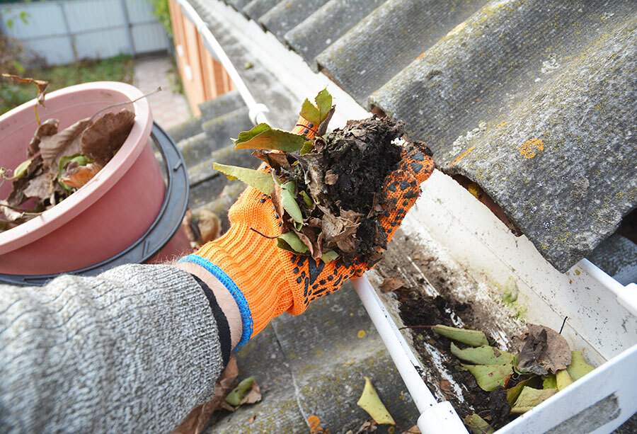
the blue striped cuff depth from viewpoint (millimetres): 423
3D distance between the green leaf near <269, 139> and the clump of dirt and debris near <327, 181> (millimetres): 69
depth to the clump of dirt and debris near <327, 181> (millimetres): 393
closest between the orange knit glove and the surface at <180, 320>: surface at <180, 320>
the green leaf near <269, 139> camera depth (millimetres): 425
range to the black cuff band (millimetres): 396
